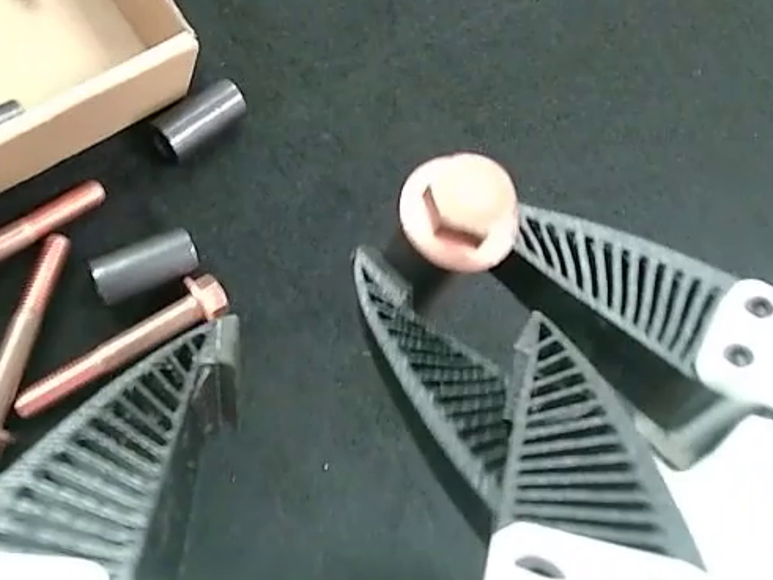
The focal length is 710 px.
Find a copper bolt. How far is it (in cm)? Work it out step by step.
Position in the image: (205, 303)
Edges: (17, 397), (221, 287)
Apparent size = sqrt((221 - 17)^2 + (397 - 287)^2) = 232 px
Physical size ≈ 6.7 cm
Distance from the camera = focal length * physical size / apparent size = 710 * 6.7 / 232 = 20.5 cm
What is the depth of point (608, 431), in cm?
10.2
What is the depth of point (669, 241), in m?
0.27
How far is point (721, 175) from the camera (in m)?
0.28
